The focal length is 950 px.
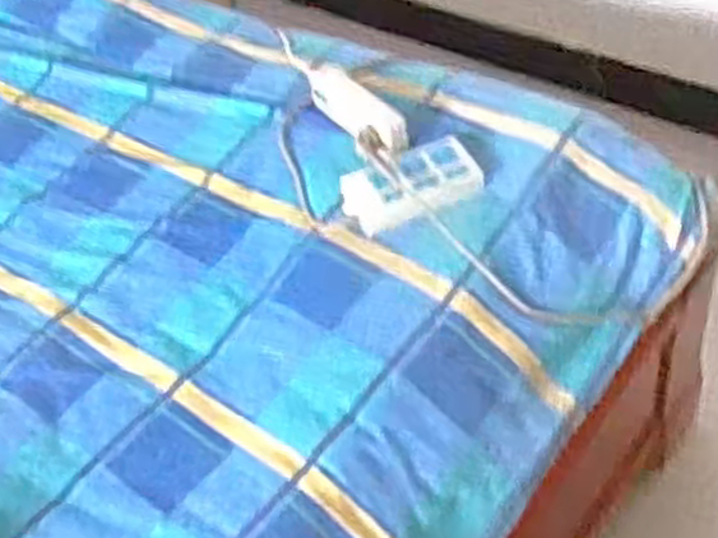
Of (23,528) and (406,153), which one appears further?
(406,153)

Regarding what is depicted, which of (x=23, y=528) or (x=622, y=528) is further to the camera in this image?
(x=622, y=528)

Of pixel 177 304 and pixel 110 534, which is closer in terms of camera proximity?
pixel 110 534

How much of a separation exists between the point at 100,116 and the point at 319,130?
342 millimetres

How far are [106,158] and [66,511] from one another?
1.653 ft

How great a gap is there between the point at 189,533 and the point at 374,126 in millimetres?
523

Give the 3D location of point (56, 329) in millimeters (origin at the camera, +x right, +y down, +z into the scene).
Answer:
(-341, 68, 1072)

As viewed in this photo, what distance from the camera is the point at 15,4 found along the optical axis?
5.250 feet

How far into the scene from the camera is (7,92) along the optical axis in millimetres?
1427

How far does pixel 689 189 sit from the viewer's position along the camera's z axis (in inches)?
43.12

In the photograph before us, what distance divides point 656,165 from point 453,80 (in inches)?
10.54

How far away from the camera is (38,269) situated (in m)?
1.16

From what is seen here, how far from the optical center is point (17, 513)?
920mm

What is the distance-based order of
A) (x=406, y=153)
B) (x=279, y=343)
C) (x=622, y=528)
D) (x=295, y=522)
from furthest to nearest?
(x=622, y=528), (x=406, y=153), (x=279, y=343), (x=295, y=522)

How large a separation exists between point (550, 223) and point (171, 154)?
51.3 cm

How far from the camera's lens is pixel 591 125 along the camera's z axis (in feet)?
3.73

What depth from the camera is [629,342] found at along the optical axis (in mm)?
1042

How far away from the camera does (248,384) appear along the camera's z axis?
99.0 centimetres

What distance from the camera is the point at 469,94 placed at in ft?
3.88

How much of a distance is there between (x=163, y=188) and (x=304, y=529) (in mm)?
503

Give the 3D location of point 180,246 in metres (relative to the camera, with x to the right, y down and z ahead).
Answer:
(-0.211, -0.026, 1.124)

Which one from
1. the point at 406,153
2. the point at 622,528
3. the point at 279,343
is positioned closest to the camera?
the point at 279,343

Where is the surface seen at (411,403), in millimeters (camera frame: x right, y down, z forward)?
(51, 132, 933)
